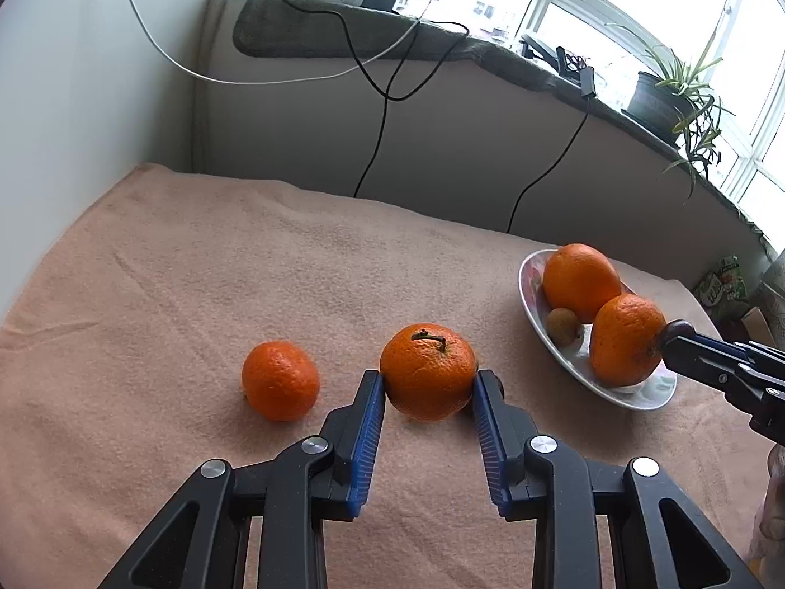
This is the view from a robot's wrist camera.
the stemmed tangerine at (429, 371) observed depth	4 inches
